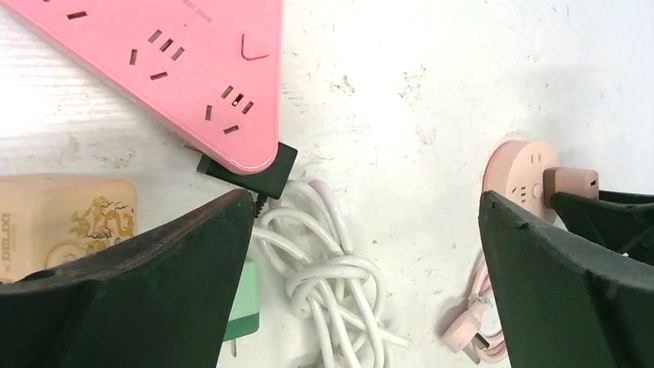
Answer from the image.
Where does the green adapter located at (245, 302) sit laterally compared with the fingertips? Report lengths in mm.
Left: 75 millimeters.
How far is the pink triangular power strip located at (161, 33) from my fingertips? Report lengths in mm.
134 millimeters.
